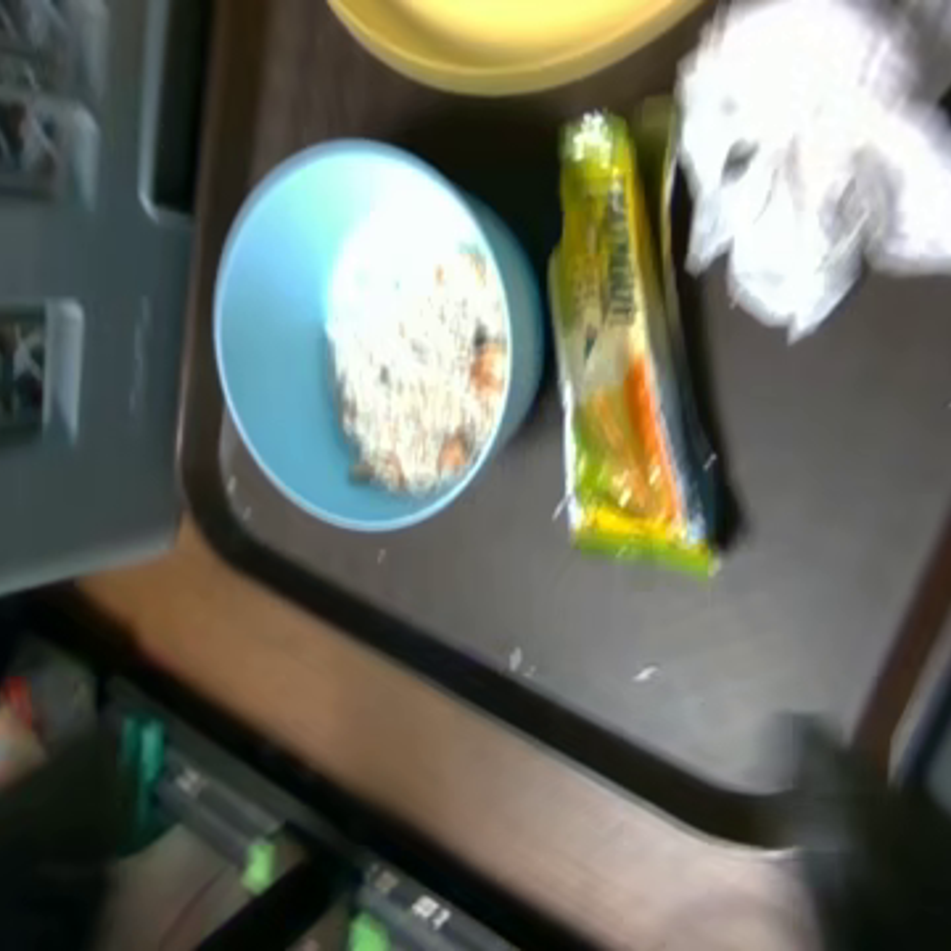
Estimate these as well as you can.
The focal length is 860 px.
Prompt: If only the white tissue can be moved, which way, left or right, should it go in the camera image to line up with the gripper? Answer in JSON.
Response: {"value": "left"}

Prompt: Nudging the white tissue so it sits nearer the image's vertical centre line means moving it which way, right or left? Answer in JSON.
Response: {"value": "left"}

